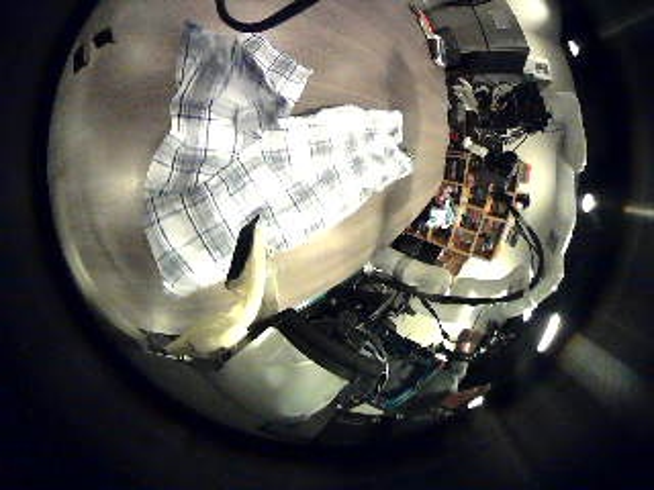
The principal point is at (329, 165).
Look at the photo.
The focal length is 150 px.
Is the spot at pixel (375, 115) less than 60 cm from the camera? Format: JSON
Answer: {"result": true}
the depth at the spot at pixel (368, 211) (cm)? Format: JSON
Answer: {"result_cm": 36.5}
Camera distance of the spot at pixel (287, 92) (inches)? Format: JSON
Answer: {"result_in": 7.5}
